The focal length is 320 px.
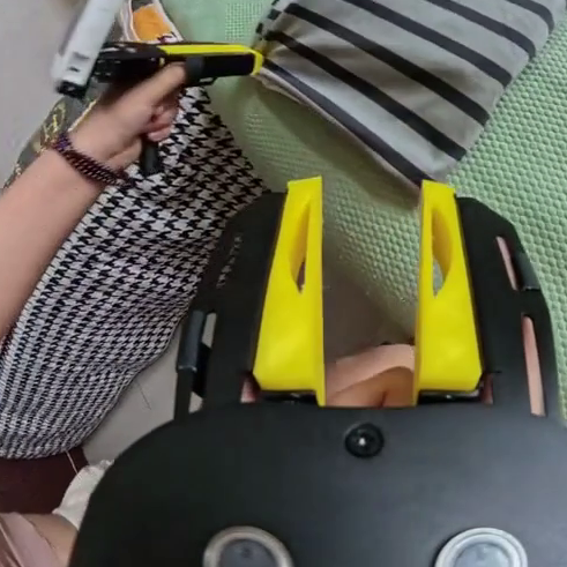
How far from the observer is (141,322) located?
969 millimetres

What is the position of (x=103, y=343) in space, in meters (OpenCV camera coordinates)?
(-0.541, 0.201, 0.931)

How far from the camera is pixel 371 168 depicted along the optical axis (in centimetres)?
29.7

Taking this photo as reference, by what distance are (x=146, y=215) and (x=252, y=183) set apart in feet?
0.787

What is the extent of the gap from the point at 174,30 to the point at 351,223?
1.756 ft

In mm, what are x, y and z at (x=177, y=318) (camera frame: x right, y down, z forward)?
(-351, 123, 1079)

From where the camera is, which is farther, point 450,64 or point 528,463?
point 450,64

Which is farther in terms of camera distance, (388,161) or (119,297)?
(119,297)

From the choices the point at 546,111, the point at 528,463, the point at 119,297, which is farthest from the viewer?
the point at 119,297

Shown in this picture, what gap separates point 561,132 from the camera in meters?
0.189

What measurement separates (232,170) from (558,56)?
607 mm

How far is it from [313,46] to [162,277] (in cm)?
67.9

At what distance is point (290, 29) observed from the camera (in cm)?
30.0

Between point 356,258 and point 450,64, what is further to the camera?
point 356,258

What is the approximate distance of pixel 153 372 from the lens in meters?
1.259

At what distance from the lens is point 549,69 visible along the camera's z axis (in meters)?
0.185

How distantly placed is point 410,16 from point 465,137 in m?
0.146

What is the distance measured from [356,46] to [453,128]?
13.6 cm

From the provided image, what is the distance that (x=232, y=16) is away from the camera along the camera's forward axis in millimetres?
413

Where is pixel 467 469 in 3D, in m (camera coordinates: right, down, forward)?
(0.028, 0.034, 0.046)

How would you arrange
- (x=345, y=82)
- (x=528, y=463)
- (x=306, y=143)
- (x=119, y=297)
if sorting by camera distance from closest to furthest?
1. (x=528, y=463)
2. (x=345, y=82)
3. (x=306, y=143)
4. (x=119, y=297)

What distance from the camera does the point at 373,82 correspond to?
10.30 inches

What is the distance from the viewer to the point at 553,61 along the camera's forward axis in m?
0.180
